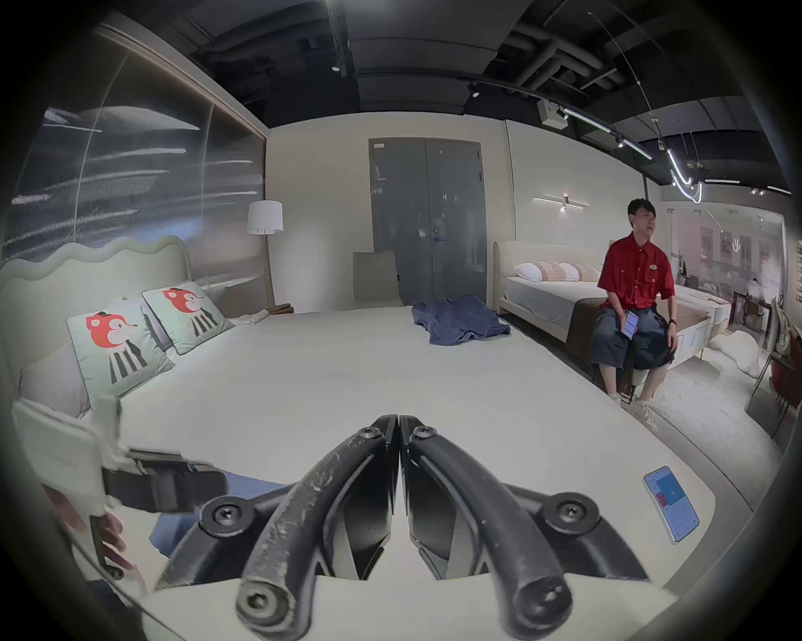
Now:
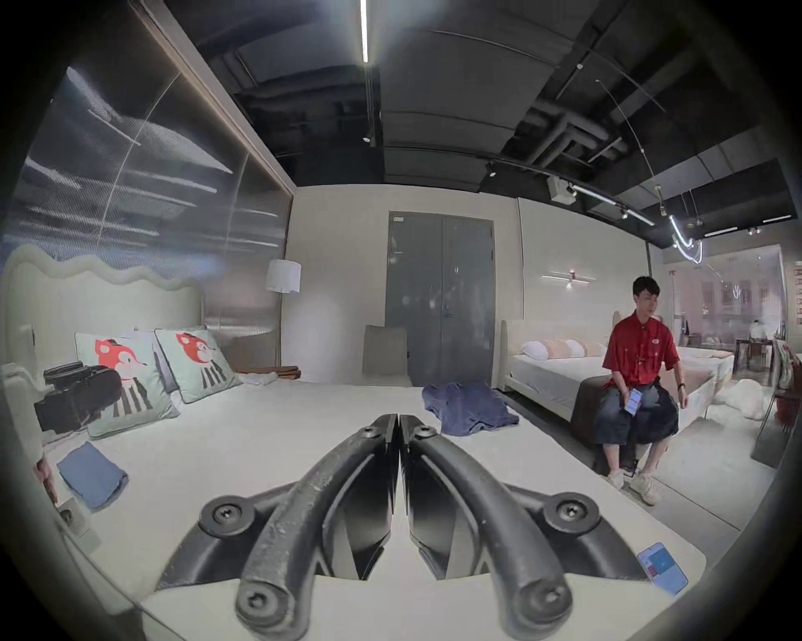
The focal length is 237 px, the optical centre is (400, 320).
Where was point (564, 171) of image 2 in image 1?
[555, 94]
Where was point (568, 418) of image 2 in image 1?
[563, 339]
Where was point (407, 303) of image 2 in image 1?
[395, 233]
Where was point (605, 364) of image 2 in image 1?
[601, 285]
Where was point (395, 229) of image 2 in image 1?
[377, 157]
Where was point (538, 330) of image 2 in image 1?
[531, 252]
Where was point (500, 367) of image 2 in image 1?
[494, 289]
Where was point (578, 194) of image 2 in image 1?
[570, 118]
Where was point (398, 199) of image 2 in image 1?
[377, 126]
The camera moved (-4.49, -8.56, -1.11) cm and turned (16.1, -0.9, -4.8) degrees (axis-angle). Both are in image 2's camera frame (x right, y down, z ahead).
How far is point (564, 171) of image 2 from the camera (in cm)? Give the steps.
In image 1: (555, 94)
Lens distortion: too large to triangulate
Estimated depth ≈ 286.5 cm
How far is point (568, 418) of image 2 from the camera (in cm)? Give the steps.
In image 1: (563, 339)
Lens distortion: too large to triangulate
Estimated depth ≈ 147.8 cm
